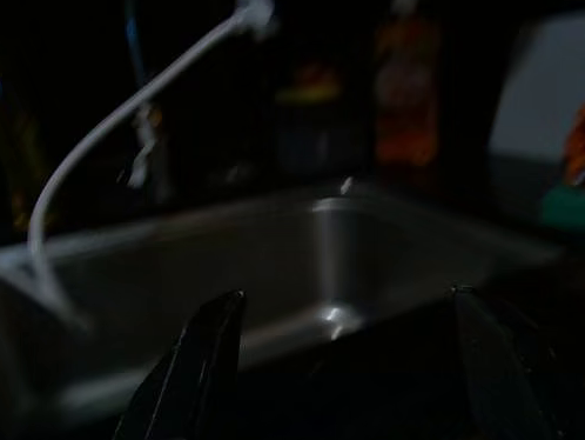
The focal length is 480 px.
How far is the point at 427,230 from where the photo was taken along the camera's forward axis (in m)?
0.54

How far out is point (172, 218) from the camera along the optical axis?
24.33 inches

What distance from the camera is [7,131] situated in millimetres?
543

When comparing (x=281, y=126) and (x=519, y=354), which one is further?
(x=281, y=126)

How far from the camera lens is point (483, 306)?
9.4 centimetres

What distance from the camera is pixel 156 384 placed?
0.07 meters

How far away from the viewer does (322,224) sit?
671mm

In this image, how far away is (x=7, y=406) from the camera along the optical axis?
0.52m

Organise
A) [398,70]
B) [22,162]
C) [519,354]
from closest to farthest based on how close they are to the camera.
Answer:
[519,354] → [22,162] → [398,70]

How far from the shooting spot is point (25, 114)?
1.808 feet

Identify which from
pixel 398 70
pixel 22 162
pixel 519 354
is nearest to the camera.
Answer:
pixel 519 354

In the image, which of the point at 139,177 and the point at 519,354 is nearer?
the point at 519,354

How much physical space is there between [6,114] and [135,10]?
19.2 centimetres

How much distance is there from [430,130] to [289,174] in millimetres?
213

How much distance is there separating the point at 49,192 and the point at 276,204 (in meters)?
0.29

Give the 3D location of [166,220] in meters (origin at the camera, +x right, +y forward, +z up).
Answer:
(-0.162, 0.615, -0.001)

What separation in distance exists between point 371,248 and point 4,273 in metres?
0.43

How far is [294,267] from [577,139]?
0.38m

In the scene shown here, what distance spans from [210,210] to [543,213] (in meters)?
0.40

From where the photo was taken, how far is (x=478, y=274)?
1.552 feet

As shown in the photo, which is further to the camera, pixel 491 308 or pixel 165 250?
pixel 165 250

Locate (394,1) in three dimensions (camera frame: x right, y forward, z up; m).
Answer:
(0.138, 0.649, 0.296)

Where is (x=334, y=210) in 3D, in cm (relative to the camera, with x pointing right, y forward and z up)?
(5.8, 66.3, 1.4)
